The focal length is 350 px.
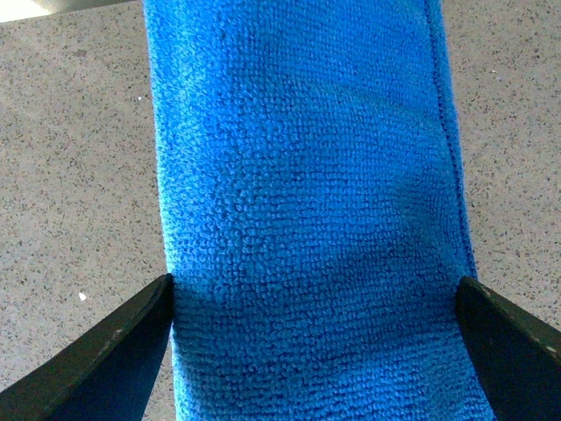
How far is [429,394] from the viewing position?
0.301ft

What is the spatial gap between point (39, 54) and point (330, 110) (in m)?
0.333

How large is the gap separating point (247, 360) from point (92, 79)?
0.305m

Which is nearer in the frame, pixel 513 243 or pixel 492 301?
pixel 492 301

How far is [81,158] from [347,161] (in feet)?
0.879

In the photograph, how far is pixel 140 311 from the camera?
79mm

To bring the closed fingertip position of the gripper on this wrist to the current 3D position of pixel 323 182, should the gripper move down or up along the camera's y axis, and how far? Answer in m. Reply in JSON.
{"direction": "up", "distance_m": 0.030}

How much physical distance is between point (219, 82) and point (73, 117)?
26.5 centimetres

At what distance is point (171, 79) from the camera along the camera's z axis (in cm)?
9.8

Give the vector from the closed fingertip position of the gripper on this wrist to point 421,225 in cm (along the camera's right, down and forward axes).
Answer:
(3.4, -1.8, 0.4)

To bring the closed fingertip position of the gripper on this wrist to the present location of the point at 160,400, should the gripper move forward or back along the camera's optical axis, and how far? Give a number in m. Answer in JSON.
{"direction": "forward", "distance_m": 0.151}

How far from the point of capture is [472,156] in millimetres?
245

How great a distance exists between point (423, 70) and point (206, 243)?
0.336ft

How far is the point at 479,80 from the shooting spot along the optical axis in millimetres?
252

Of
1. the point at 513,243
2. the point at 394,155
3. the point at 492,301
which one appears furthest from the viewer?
the point at 513,243

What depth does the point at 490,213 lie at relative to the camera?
239mm

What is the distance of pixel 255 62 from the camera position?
95 millimetres

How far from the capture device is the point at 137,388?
78 mm

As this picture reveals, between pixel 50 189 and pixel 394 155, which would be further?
pixel 50 189

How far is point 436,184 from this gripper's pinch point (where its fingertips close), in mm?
55

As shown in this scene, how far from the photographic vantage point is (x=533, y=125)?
242 millimetres

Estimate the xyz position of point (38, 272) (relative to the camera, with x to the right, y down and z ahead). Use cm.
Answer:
(-19.7, 4.6, 28.3)

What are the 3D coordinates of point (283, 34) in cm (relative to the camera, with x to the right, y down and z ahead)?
(0.1, -5.2, 10.1)

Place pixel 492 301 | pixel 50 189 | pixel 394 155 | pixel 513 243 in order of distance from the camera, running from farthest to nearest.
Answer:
pixel 50 189 > pixel 513 243 > pixel 394 155 > pixel 492 301

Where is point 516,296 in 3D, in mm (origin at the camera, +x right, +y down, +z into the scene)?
(157, 54, 229)

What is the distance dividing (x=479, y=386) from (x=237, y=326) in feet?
0.235
